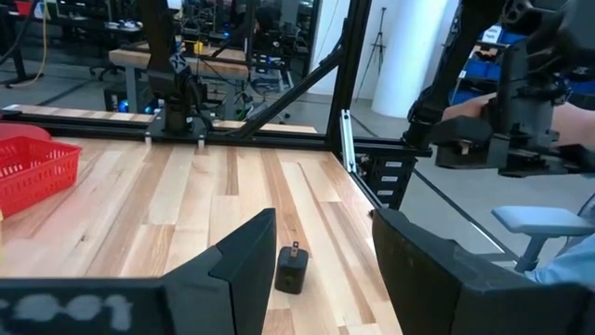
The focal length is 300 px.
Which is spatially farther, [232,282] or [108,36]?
[108,36]

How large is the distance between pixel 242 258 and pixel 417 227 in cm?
5.1

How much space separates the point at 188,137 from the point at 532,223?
798 mm

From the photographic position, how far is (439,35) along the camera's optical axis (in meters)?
3.817

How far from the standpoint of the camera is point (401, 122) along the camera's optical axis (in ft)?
13.515

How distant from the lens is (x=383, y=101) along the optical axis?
421.4 centimetres

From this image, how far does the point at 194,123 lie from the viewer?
68.9 centimetres

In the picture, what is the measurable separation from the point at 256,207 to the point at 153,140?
313 millimetres

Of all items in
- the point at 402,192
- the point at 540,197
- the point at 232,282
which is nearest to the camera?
the point at 232,282

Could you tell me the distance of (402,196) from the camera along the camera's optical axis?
821mm

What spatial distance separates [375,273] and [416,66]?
404.7cm

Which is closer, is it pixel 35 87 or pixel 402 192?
pixel 402 192

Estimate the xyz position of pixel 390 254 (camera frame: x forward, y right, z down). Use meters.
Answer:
(0.089, 0.027, 0.025)

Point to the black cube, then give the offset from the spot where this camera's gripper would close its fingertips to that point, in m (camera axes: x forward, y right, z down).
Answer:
(292,270), offset (0.210, -0.018, 0.086)

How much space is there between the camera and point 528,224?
0.680m

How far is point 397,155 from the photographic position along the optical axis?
767 millimetres

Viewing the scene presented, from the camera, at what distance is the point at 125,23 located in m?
3.475

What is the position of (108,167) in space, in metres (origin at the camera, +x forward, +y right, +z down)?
(0.520, -0.333, -0.005)
